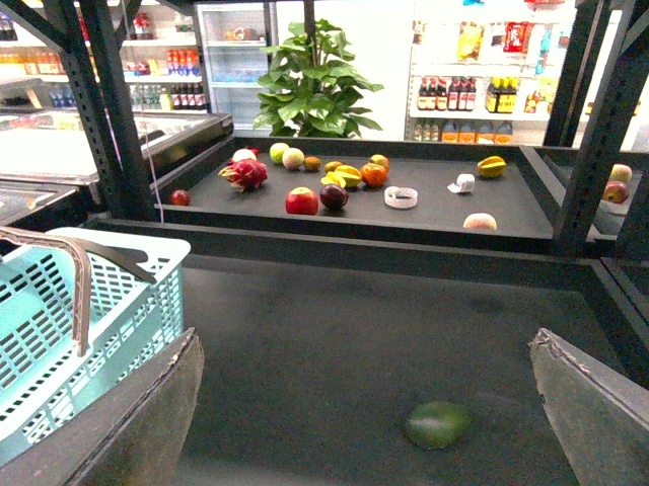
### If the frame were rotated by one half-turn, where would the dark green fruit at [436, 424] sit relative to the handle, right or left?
Left.

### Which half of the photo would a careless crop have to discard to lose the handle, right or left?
Left.

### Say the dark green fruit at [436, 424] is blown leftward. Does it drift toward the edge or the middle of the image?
The middle.

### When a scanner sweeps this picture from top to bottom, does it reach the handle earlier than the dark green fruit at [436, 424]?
Yes.

